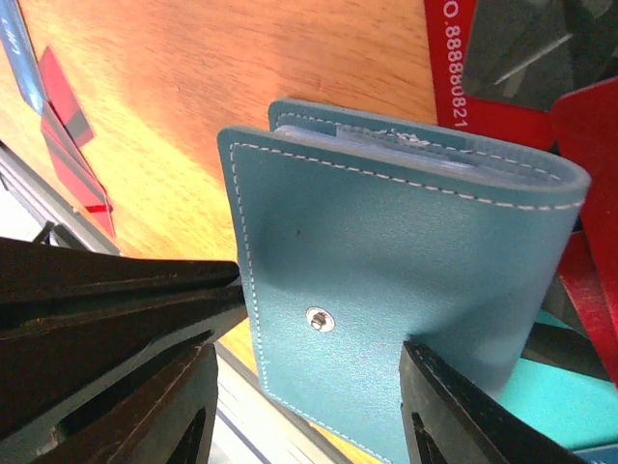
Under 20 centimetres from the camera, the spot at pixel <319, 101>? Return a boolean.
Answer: true
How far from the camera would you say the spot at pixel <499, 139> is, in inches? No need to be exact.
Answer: The depth is 3 inches.
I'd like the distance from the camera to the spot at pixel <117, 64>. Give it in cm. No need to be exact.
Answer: It's about 17 centimetres away.
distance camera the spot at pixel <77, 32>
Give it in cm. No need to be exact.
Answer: Approximately 18 centimetres.
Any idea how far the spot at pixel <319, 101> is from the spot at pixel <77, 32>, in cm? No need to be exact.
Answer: Looks like 15 centimetres.
